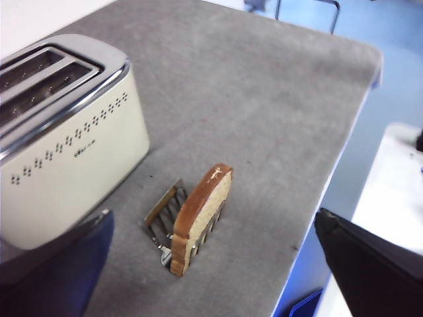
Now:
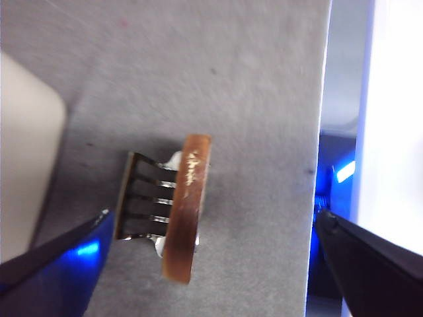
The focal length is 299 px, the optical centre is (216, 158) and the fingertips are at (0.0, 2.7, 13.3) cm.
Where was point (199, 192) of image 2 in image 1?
[209, 190]
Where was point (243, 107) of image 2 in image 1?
[260, 189]
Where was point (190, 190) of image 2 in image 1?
[206, 186]
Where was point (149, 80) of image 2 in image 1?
[205, 154]
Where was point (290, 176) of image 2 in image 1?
[278, 245]
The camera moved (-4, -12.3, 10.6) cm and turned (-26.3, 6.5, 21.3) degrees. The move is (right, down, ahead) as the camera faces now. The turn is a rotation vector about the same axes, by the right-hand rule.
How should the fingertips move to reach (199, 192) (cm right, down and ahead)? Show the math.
Same point in image 1: (209, 190)
Lens distortion: small
With the camera's turn undone = (209, 190) rotated by (26.3, -6.5, -21.3) degrees = (160, 58)
Parallax in y = 58 - 192 = -134 px
Pixels from centre = 58 - 158 = -100 px
Depth = (focal length × move down - pixels from centre × move ahead) / parallax = (299 × (-12.3) - (-100) × 10.6) / (-134) = (-3677.7 - (-1060)) / (-134) = -2617.7 / (-134) = 19.5 cm
Right of the camera = (x - centre x) × depth / focal length = (199 - 216) × 19.5 / 299 = -1.1 cm
Down from the camera = (y - centre y) × depth / focal length = (192 - 158) × 19.5 / 299 = 2.2 cm
From the fingertips = (right, down, depth) - fingertips = (-1.1, 2.2, 19.5) - (0.0, 2.7, 13.3) = (-1.1, -0.5, 6.2) cm
Is that point where the fingertips would close? no
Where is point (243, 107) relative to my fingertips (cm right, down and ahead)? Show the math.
Same point in image 1: (260, 189)
Lens distortion: small
With the camera's turn undone = (260, 189) rotated by (26.3, -6.5, -21.3) degrees = (210, 37)
Parallax in y = 37 - 107 = -70 px
Pixels from centre = 37 - 158 = -121 px
Depth = (focal length × move down - pixels from centre × move ahead) / parallax = (299 × (-12.3) - (-121) × 10.6) / (-70) = (-3677.7 - (-1282.6)) / (-70) = -2395.1 / (-70) = 34.2 cm
Right of the camera = (x - centre x) × depth / focal length = (243 - 216) × 34.2 / 299 = 3.1 cm
Down from the camera = (y - centre y) × depth / focal length = (107 - 158) × 34.2 / 299 = -5.8 cm
From the fingertips = (right, down, depth) - fingertips = (3.1, -5.8, 34.2) - (0.0, 2.7, 13.3) = (3.1, -8.5, 20.9) cm
Is that point where the fingertips would close? no
